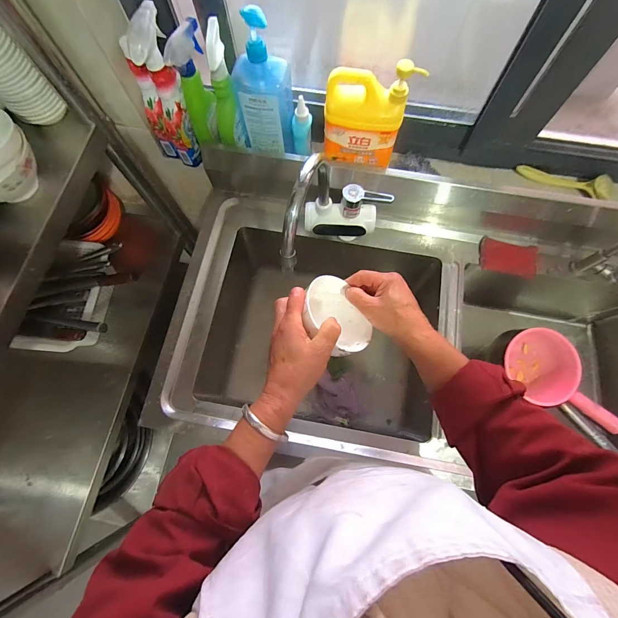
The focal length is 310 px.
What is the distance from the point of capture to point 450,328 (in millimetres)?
669

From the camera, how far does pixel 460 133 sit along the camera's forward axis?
2.252 ft

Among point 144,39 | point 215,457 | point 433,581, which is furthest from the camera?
point 144,39

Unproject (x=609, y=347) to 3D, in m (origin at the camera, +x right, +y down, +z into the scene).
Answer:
(0.811, 0.105, 0.833)

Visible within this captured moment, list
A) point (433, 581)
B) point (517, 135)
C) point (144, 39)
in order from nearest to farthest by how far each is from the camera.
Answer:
point (433, 581), point (144, 39), point (517, 135)

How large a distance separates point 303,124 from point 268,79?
10.9 cm

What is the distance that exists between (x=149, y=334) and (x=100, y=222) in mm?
332

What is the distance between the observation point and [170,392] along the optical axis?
0.640 m

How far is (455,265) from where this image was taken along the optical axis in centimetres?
71.1

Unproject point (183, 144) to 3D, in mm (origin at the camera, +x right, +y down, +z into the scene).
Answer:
(-271, -357, 688)

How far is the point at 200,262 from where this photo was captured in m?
0.740

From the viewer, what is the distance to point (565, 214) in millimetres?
660

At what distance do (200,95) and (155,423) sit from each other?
1.039 m

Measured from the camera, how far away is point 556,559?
0.594ft

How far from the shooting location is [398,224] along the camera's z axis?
2.530ft

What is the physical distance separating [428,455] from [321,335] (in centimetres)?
41.6

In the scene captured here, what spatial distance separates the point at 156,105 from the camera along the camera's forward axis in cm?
64.2

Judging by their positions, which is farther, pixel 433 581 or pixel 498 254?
pixel 498 254

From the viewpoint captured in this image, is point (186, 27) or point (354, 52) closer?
point (186, 27)

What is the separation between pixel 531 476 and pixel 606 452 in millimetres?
68

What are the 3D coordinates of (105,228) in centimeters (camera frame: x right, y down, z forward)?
(-56.6, -22.2, 88.4)

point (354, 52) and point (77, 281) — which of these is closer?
point (354, 52)

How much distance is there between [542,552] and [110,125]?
87.0 centimetres
